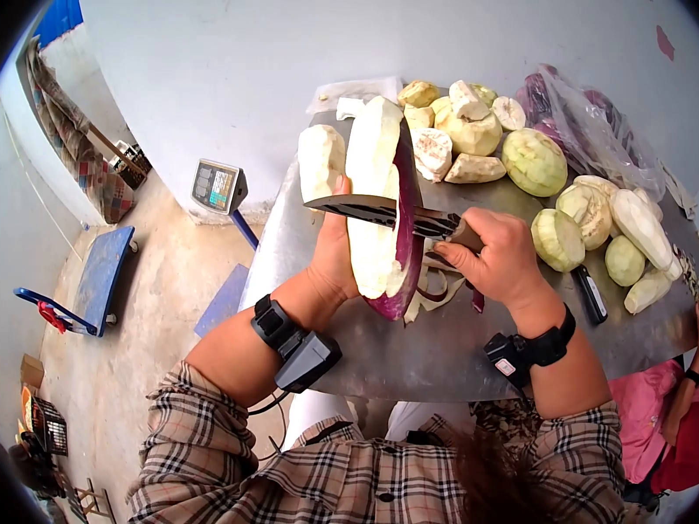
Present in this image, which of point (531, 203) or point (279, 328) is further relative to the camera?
point (531, 203)

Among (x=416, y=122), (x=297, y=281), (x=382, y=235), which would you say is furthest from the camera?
(x=416, y=122)

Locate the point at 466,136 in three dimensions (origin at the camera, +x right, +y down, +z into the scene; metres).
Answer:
(0.199, -0.217, 0.393)

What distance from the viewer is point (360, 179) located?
0.762 ft

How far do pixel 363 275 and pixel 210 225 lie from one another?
1.542m

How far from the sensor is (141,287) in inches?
51.84

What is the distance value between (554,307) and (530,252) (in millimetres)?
64

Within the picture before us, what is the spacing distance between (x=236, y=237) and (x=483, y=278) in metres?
1.383

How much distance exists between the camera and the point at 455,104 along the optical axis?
1.266 ft

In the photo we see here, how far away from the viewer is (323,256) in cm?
25.5

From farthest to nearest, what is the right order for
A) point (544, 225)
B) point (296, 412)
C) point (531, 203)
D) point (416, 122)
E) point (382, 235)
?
point (296, 412) > point (416, 122) > point (531, 203) > point (544, 225) > point (382, 235)

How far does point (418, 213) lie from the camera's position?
0.226 meters

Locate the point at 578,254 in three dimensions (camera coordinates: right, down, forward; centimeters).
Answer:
(33.5, -1.1, 28.7)

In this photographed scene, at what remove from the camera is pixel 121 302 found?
129.9 cm

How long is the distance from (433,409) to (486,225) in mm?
462

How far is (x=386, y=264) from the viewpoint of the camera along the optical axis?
0.228 m

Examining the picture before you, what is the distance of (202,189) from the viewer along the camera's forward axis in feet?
2.514

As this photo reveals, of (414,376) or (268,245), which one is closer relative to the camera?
(414,376)

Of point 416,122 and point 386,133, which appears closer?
point 386,133

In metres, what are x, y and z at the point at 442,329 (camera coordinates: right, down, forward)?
(0.115, 0.083, 0.309)

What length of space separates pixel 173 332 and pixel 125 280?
71.5cm

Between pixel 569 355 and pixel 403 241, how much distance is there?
0.214m

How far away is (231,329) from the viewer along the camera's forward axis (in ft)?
0.813
